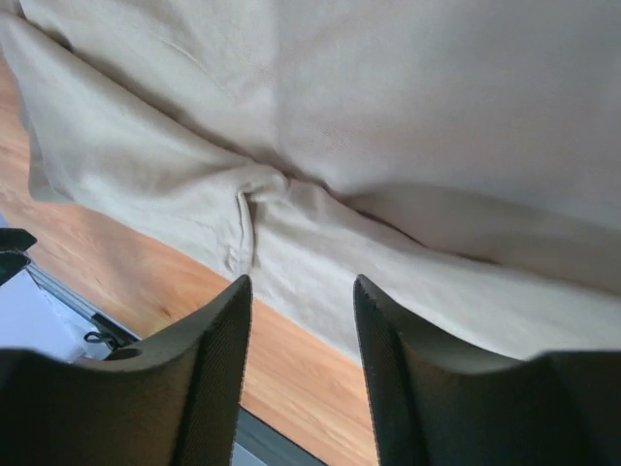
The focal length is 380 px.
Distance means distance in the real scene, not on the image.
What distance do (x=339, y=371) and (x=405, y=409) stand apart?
0.18 metres

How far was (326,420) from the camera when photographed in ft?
1.00

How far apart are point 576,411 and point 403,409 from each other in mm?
50

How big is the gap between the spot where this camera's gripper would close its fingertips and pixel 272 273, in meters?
0.05

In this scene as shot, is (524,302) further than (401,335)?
Yes

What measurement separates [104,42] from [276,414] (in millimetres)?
335

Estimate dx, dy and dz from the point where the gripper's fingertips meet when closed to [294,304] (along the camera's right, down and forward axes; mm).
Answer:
(-5, 20, 57)

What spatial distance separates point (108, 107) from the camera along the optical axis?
0.620 feet

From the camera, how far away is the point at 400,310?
0.343ft

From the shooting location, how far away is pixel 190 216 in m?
0.20

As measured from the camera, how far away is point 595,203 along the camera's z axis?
0.336ft

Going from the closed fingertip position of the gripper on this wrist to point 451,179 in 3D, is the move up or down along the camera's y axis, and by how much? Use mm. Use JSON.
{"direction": "up", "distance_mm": 37}

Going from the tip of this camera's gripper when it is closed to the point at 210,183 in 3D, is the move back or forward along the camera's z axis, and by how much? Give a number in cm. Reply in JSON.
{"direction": "forward", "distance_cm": 2.6}

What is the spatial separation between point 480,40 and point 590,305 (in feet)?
0.29

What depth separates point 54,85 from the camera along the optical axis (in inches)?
7.99

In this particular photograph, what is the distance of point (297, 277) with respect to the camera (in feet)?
0.64

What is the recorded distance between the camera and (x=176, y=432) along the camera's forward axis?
0.06 meters

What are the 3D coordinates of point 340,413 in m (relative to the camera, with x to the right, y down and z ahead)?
(0.026, 0.137, 0.282)

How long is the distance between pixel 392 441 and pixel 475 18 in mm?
106

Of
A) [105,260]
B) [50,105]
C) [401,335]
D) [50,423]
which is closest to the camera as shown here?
[50,423]

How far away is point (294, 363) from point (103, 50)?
22.7 cm

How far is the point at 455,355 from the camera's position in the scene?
71 millimetres

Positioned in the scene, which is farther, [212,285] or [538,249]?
[212,285]

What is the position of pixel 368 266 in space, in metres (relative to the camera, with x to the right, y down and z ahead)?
(0.027, 0.015, 0.161)

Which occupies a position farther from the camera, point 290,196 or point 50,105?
point 50,105

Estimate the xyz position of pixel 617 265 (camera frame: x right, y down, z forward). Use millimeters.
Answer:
(91, 10, 108)

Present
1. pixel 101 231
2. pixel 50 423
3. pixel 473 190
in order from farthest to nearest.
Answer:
1. pixel 101 231
2. pixel 473 190
3. pixel 50 423
